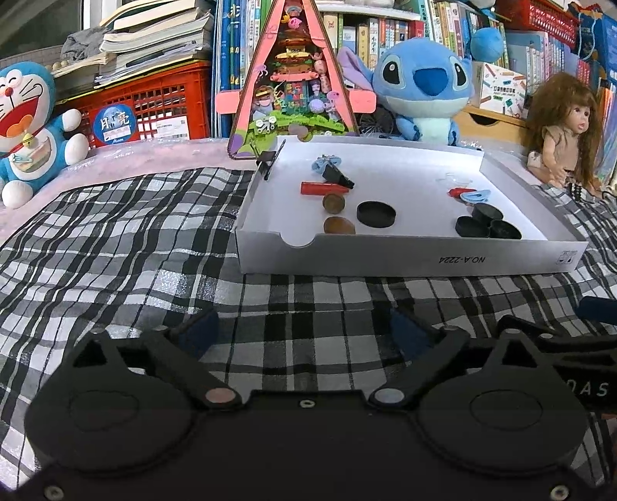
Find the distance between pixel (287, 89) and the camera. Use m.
~0.342 m
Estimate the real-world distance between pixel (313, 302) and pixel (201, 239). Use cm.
~9.8 cm
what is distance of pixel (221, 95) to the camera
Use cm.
~36.1 cm
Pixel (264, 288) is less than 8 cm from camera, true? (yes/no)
no
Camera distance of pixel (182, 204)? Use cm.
~24.5 cm
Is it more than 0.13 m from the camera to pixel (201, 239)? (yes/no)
yes
